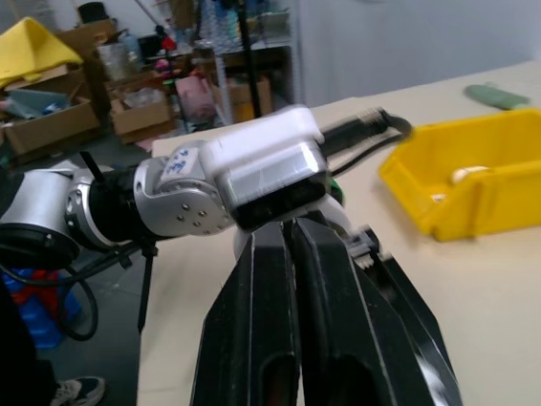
Compared to the spot at (309, 178), how much farther from the lens is the spot at (500, 196) (inches)? Tell me briefly.
About 7.6 inches.
How far back from the lens is the spot at (161, 211) (inches)? Tell me briefly.
10.3 inches, roughly.
closer one? the spot at (312, 240) / the spot at (518, 127)
Answer in a sentence.
The closer one is the spot at (312, 240).
How far apart, point to point, are the spot at (161, 211) and the spot at (312, 240) (inches)? Tell me briefly.
Estimated: 8.1 inches.
How far does the spot at (518, 127) sit from the spot at (290, 254) (inches)? Answer in a sentence.
It comes to 17.5 inches.
Camera-to-spot at (338, 300) range (inches)? Tell me briefly.
Around 2.5 inches.
